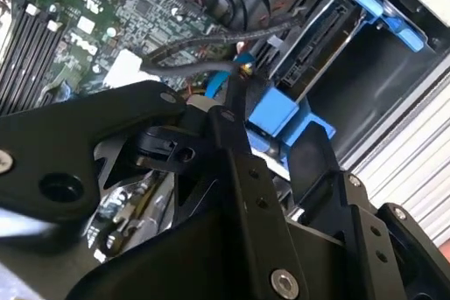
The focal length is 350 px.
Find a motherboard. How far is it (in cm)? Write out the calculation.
Location: (79, 24)
Edges: (12, 19), (213, 19)
Size in the image = 213 - 12 = 201 px
Real size ≈ 18.7 cm
Distance from the camera = focal length × real size / size in the image = 350 × 18.7 / 201 = 32.6 cm
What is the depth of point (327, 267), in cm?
8.4
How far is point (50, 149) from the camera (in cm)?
7.0
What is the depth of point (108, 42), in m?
0.329
